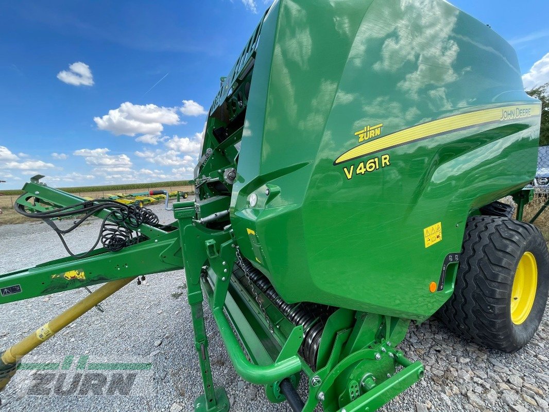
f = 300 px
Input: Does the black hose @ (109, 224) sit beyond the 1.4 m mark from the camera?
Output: yep
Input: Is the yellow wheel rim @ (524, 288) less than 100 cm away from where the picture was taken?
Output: nope
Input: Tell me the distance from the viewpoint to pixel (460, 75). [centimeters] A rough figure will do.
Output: 163 cm
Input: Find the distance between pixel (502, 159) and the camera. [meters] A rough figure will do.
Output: 1.87 m
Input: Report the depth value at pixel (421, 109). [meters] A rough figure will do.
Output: 1.48 m
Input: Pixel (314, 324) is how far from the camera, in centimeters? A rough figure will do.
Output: 169 cm
